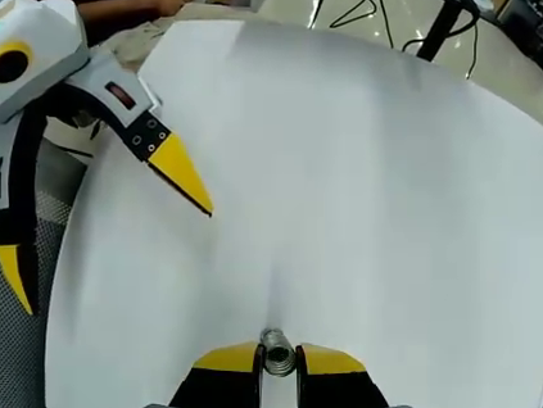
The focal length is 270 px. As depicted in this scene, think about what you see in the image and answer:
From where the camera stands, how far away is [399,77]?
0.297m

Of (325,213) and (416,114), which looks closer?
(325,213)

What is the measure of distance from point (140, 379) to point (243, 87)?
0.937ft

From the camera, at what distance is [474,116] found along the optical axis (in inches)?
11.36

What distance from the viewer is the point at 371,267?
0.202 meters

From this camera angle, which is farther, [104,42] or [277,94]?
[104,42]

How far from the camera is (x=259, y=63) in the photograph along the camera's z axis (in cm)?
28.5

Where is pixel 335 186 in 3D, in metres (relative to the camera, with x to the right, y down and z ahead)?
(0.055, -0.015, 0.227)

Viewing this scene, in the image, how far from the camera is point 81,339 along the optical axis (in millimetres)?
163

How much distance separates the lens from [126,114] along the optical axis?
0.431 feet

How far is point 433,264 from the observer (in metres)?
0.205

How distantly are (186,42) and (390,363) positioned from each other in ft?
1.364

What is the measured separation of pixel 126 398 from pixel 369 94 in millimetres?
377

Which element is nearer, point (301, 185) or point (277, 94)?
point (301, 185)

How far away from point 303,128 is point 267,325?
17.5cm

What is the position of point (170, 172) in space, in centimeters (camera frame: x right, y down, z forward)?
(-5.4, -1.7, 13.7)

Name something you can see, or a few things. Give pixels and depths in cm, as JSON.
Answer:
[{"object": "spring", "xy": [279, 352], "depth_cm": 11.3}]

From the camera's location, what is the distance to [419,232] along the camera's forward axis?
8.51 inches
